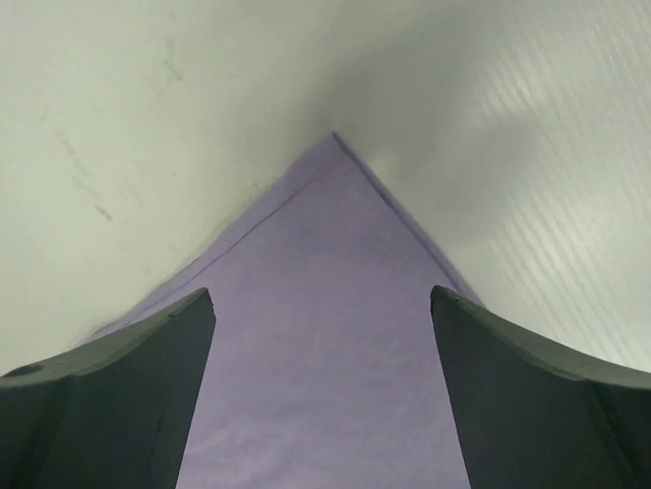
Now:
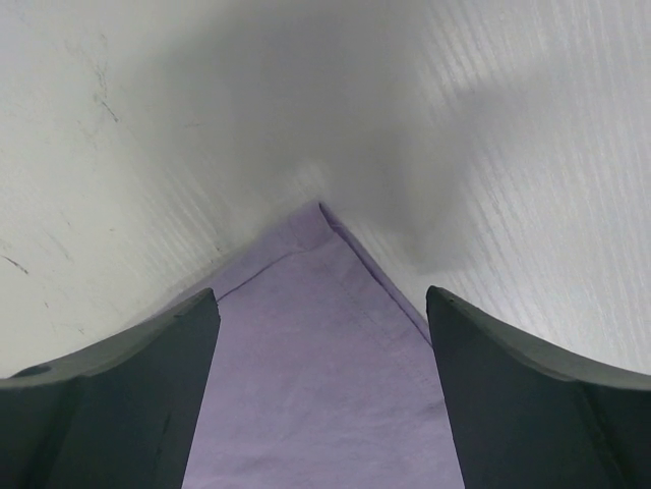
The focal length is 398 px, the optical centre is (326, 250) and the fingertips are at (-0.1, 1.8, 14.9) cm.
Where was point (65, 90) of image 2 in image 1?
[143, 58]
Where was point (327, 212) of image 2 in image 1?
[340, 140]
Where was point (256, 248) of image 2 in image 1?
[284, 180]
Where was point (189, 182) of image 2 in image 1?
[233, 127]
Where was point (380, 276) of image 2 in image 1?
[391, 200]
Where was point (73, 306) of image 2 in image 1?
[142, 247]
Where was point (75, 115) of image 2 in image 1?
[150, 78]
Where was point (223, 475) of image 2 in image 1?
[261, 422]
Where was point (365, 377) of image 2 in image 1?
[385, 307]
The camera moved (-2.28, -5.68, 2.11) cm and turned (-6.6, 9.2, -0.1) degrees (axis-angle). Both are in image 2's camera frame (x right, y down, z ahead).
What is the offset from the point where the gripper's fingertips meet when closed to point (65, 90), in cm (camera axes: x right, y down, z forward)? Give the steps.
In image 1: (143, 58)
Lens distortion: small
Corrected for the turn = (143, 58) rotated by (6.6, -9.2, 0.1) degrees = (42, -26)
Disparity in y = -26 - 90 = -116 px
Pixels from centre = -26 - 250 = -276 px
Depth = (focal length · move down - pixels from centre · move ahead) / disparity = (398 · (-5.68) - (-276) · 2.11) / (-116) = (-2260.64 - (-582.36)) / (-116) = -1678.28 / (-116) = 14.5 cm
Right of the camera = (x - centre x) · depth / focal length = (65 - 326) · 14.5 / 398 = -9.5 cm
Down from the camera = (y - centre y) · depth / focal length = (90 - 250) · 14.5 / 398 = -5.8 cm
Offset = (right, down, depth) - fingertips = (-9.5, -5.8, 14.5) - (-0.1, 1.8, 14.9) = (-9.4, -7.6, -0.4) cm
If I closed now, would that point be between the fingertips? no
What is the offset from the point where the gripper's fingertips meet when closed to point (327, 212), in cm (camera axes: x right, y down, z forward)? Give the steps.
In image 1: (340, 140)
Lens distortion: small
Corrected for the turn = (340, 140) rotated by (6.6, -9.2, 0.1) degrees = (275, 88)
Disparity in y = 88 - 212 = -124 px
Pixels from centre = 88 - 250 = -162 px
Depth = (focal length · move down - pixels from centre · move ahead) / disparity = (398 · (-5.68) - (-162) · 2.11) / (-124) = (-2260.64 - (-341.82)) / (-124) = -1918.82 / (-124) = 15.5 cm
Right of the camera = (x - centre x) · depth / focal length = (327 - 326) · 15.5 / 398 = 0.0 cm
Down from the camera = (y - centre y) · depth / focal length = (212 - 250) · 15.5 / 398 = -1.5 cm
Offset = (right, down, depth) - fingertips = (0.0, -1.5, 15.5) - (-0.1, 1.8, 14.9) = (0.1, -3.3, 0.6) cm
If I closed now, would that point be between the fingertips? no
